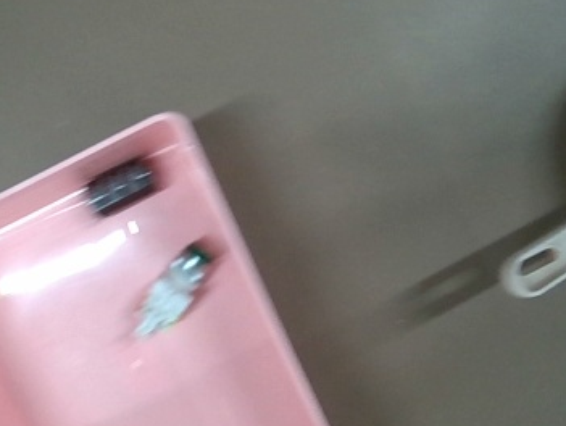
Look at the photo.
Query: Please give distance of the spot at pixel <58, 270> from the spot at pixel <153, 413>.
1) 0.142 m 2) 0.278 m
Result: 1) 0.142 m
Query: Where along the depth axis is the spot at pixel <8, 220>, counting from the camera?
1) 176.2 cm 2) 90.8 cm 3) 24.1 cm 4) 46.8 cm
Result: 4) 46.8 cm
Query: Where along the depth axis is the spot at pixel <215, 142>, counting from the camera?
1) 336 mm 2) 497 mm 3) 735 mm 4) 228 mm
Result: 2) 497 mm
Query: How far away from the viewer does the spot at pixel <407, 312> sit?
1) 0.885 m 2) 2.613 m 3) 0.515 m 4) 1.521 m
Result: 3) 0.515 m
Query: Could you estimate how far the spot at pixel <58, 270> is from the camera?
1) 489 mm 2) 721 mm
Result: 1) 489 mm
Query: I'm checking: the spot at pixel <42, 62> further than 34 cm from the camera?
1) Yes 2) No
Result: 1) Yes
